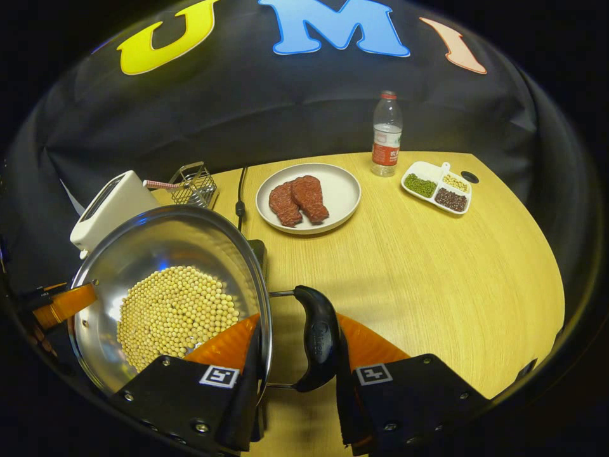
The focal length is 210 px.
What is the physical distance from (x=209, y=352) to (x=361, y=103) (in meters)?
0.58

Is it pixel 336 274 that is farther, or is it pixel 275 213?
pixel 275 213

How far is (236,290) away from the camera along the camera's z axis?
18.4 centimetres

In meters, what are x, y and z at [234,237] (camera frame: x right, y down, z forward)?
(-0.057, 0.008, 0.159)

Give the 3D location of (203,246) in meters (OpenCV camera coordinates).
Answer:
(-0.111, 0.022, 0.203)

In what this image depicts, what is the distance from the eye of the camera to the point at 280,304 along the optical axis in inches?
10.79

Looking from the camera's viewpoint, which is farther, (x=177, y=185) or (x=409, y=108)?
(x=409, y=108)

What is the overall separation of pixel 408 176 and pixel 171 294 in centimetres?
51.0

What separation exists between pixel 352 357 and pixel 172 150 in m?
0.62

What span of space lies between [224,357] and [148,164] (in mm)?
617

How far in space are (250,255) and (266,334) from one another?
0.210ft

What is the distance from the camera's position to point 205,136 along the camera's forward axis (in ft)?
1.48

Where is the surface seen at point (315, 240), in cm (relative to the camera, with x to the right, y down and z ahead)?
(1.9, 2.3, 35.1)

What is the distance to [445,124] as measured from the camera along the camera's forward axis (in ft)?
1.37

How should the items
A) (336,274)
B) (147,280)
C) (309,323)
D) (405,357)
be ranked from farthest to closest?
(336,274)
(147,280)
(309,323)
(405,357)

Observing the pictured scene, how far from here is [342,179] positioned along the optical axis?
429mm

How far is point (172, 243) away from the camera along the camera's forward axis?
0.683 feet

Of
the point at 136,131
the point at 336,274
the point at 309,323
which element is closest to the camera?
the point at 309,323

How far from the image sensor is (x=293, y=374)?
0.20 meters

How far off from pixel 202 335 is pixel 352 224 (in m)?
0.31

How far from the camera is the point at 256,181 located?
490mm

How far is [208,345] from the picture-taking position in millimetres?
84

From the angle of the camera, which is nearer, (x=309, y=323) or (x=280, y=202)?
(x=309, y=323)
